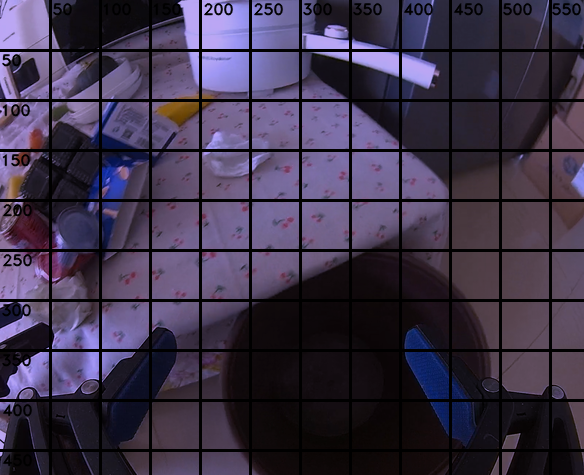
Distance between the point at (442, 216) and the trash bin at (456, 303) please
approx 10.1 cm
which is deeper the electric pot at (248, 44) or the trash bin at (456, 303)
It's the electric pot.
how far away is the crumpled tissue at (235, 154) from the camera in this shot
Close to 26.0 cm.
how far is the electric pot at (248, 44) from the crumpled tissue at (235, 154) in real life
About 20.3 cm apart.
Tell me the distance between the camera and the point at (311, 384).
Approximately 41.3 cm.
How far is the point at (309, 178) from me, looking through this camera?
The camera is 27.0 cm from the point at (309, 178).
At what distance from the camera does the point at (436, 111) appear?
Depth: 42.5 cm.
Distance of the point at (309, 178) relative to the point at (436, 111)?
Roughly 37.6 cm.
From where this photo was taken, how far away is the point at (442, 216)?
The camera is 26.2 cm from the point at (442, 216).
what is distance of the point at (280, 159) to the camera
Estimated at 28.7 cm.
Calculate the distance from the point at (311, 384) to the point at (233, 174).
That's roughly 36.8 cm.
